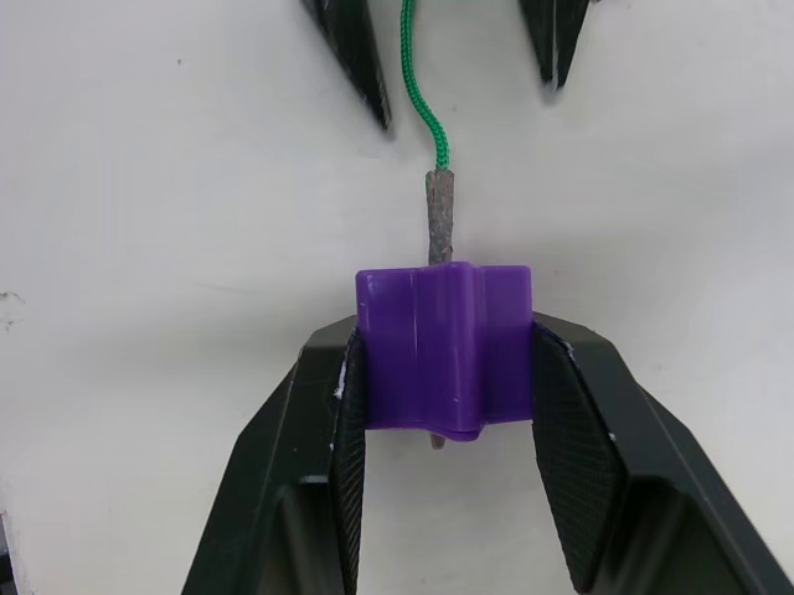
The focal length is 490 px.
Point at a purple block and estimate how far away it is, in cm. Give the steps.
Position in the image: (444, 346)
Opposite edges: (443, 263), (450, 438)
Span in pixels = √((450 - 443)² + (438 - 263)²) = 175 px
Physical span ≈ 2.9 cm
Distance = focal length × physical span / span in pixels = 490 × 2.9 / 175 = 8.1 cm
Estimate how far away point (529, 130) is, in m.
0.106
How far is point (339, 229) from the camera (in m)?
0.105
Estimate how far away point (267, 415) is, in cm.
6.6
